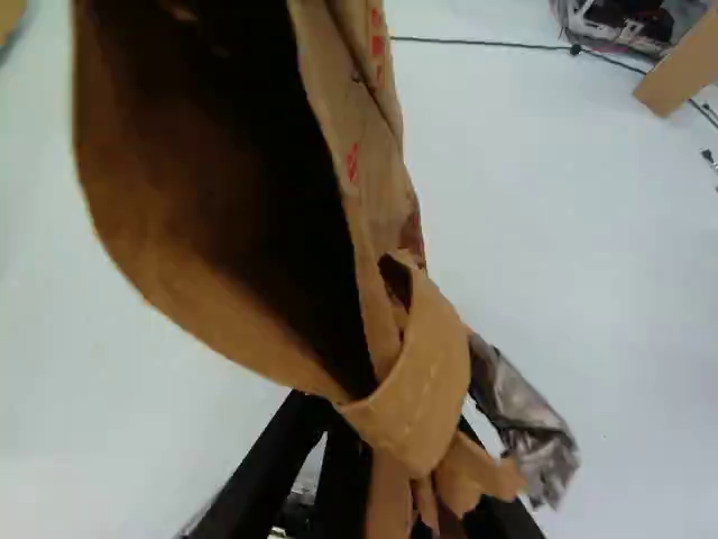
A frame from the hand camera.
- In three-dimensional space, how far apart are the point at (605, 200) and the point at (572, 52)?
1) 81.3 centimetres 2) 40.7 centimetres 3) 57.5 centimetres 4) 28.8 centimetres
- 1
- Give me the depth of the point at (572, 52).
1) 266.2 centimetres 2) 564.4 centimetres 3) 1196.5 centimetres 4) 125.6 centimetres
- 4
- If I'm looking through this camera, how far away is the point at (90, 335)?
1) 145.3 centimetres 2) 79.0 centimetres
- 2
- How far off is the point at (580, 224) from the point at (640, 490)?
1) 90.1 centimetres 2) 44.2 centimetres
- 1
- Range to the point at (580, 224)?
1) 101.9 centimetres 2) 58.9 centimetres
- 1
